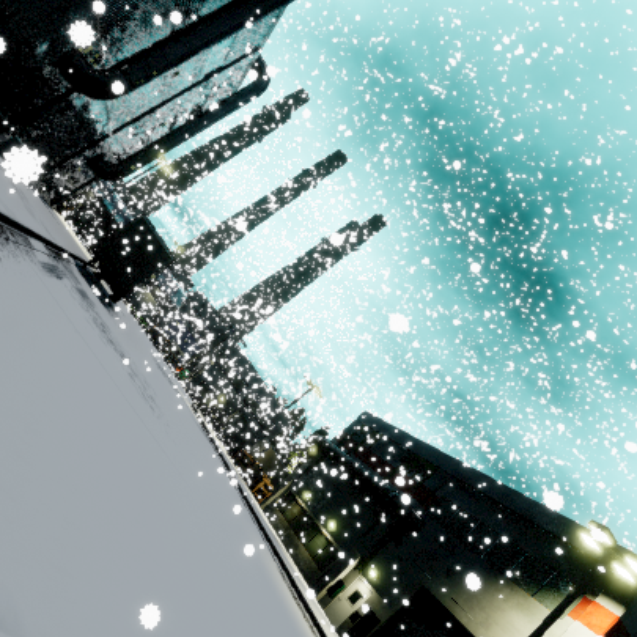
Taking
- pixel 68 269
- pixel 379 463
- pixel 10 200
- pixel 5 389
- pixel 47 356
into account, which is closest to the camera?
pixel 5 389

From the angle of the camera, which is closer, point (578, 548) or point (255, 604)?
point (255, 604)

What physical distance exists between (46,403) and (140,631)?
2.41m

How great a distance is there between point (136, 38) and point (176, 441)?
13881mm

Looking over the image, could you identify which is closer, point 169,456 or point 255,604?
point 255,604

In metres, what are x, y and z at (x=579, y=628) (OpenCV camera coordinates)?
(9.05, 10.84, 20.84)

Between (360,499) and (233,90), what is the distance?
93.4 feet

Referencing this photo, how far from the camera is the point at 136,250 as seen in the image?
2297 centimetres

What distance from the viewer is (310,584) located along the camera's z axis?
29752mm

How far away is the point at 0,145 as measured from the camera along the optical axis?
56.9ft

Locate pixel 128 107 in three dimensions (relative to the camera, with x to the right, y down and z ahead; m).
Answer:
(-9.36, -10.37, 22.69)

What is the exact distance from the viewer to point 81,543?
12.5 ft

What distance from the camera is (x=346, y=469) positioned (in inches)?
1387

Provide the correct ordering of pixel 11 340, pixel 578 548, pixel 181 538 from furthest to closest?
pixel 578 548, pixel 181 538, pixel 11 340

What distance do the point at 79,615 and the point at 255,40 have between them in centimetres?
2830

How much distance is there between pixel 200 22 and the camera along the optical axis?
1561cm

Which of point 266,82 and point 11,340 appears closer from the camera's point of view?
point 11,340

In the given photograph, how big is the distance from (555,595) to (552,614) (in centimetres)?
319

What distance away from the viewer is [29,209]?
14400 millimetres

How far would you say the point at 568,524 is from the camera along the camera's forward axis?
966 inches

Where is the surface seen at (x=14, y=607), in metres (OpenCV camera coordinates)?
(-1.54, 1.45, 2.53)

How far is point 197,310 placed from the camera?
75.2 meters

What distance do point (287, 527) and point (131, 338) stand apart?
1717cm
